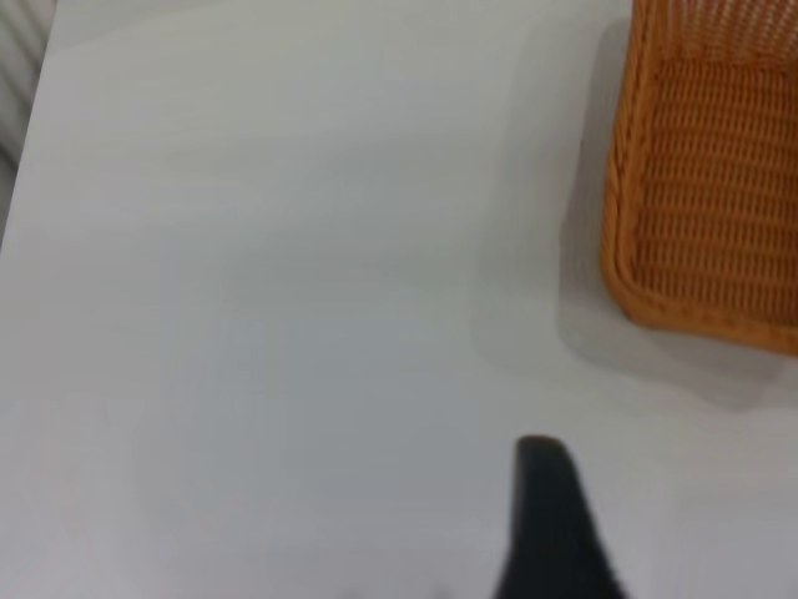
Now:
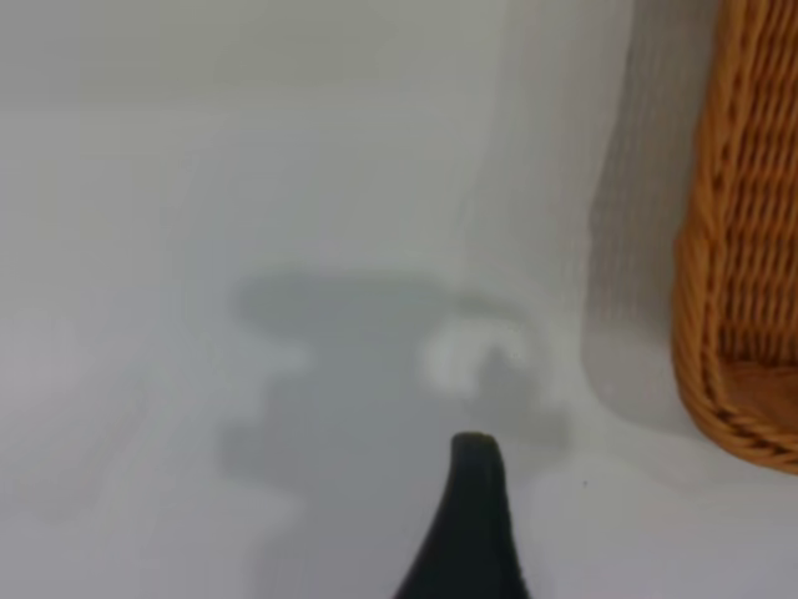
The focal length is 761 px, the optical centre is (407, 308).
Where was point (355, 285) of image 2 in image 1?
[403, 273]
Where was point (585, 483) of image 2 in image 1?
[562, 404]
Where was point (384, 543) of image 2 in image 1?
[419, 439]
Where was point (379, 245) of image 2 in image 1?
[420, 250]
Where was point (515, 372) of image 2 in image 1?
[511, 330]
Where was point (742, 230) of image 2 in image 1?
[660, 240]
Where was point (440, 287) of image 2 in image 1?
[460, 276]
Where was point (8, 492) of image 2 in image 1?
[162, 396]
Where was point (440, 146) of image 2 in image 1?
[460, 194]
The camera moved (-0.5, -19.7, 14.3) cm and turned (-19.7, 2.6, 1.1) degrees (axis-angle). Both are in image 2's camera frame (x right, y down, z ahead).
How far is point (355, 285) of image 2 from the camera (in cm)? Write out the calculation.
Match in image 1: (403, 273)
Lens distortion: small
Without the rotation = (403, 273) rotated by (19.7, -2.6, -1.1) degrees = (363, -4)
Shift in y = -4 − 285 = -289 px
Pixels from centre = -4 − 308 = -312 px
Depth = (focal length × move down − pixels from centre × move ahead) / shift = (761 × (-19.7) − (-312) × 14.3) / (-289) = (-14991.7 − (-4461.6)) / (-289) = -10530.1 / (-289) = 36.4 cm
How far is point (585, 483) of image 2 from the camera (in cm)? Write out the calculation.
Match in image 1: (562, 404)
Lens distortion: small
Without the rotation = (562, 404) rotated by (19.7, -2.6, -1.1) degrees = (528, 137)
Shift in y = 137 − 483 = -346 px
Pixels from centre = 137 − 308 = -171 px
Depth = (focal length × move down − pixels from centre × move ahead) / shift = (761 × (-19.7) − (-171) × 14.3) / (-346) = (-14991.7 − (-2445.3)) / (-346) = -12546.4 / (-346) = 36.3 cm
